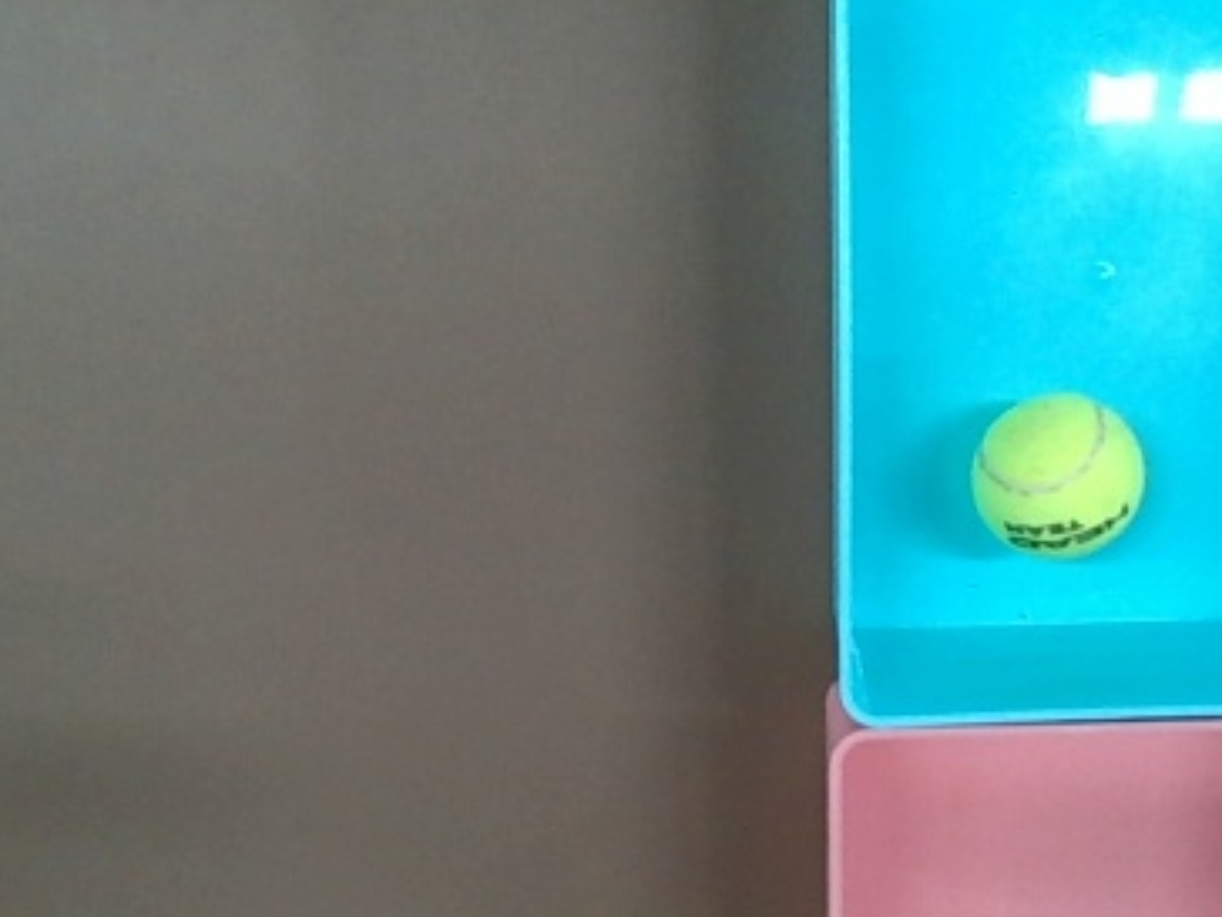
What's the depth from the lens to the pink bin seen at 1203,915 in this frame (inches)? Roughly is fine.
Around 23in
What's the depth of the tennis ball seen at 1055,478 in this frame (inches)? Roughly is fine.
Around 20in
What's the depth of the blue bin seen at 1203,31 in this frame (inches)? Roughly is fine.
Around 20in
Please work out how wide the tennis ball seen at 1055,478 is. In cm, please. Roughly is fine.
Around 7cm
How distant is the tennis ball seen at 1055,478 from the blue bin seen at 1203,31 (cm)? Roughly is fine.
Around 19cm
